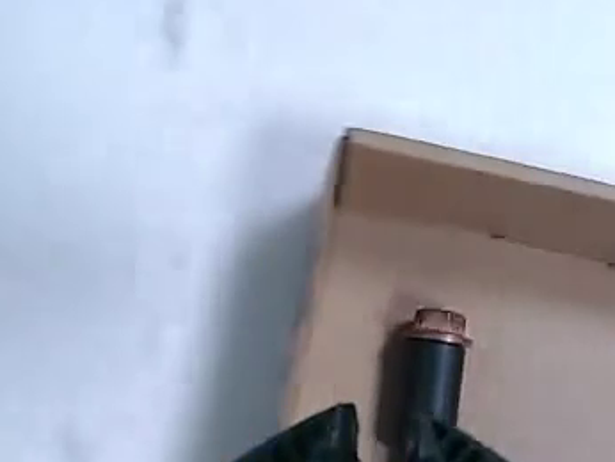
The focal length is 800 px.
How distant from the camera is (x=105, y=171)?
23.7 cm

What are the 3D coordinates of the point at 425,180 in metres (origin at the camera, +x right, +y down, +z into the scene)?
(0.030, -0.013, 0.205)

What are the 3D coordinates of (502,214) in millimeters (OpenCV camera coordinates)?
(53, -5, 217)

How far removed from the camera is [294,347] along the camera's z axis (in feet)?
0.719

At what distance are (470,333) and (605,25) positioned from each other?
107 millimetres

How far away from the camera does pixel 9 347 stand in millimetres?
227

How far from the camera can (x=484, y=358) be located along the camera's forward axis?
0.225 meters

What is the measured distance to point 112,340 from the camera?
227 mm

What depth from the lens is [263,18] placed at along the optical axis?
0.817ft

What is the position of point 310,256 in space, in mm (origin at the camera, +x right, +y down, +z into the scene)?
(1, 8, 235)

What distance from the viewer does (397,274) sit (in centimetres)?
23.2

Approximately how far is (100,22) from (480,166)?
0.408 ft

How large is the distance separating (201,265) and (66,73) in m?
0.068

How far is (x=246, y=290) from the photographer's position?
0.762 ft

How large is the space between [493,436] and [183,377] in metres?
0.088

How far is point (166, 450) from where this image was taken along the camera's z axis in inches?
8.72

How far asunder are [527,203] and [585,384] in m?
0.061

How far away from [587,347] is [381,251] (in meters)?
0.067
